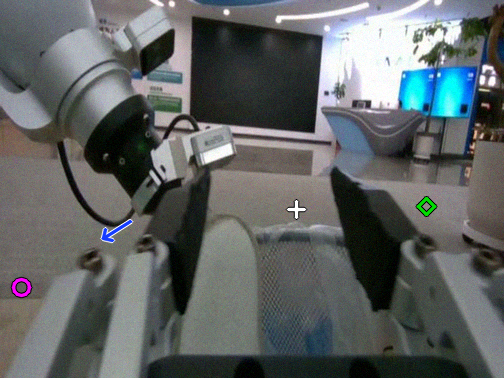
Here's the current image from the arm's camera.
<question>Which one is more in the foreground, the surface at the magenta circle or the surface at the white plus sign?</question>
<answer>the surface at the magenta circle</answer>
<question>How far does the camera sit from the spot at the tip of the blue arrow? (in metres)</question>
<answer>1.20 m</answer>
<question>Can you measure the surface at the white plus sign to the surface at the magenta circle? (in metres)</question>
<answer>1.44 m</answer>
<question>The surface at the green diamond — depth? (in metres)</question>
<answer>1.91 m</answer>
